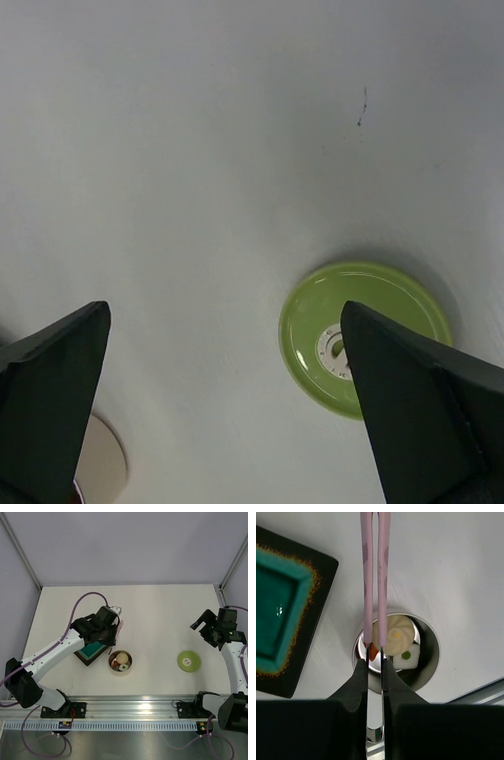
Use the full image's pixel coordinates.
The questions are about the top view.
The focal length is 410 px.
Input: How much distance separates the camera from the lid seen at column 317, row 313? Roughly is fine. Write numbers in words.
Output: thirty centimetres
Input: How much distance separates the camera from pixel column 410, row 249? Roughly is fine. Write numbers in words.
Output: twenty-seven centimetres
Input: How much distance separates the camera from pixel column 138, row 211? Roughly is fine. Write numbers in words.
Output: thirty-five centimetres
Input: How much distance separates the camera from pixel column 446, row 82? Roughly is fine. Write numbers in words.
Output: twenty-five centimetres
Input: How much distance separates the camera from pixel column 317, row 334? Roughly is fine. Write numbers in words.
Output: thirty centimetres
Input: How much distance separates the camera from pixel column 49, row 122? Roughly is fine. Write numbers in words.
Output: thirty-seven centimetres
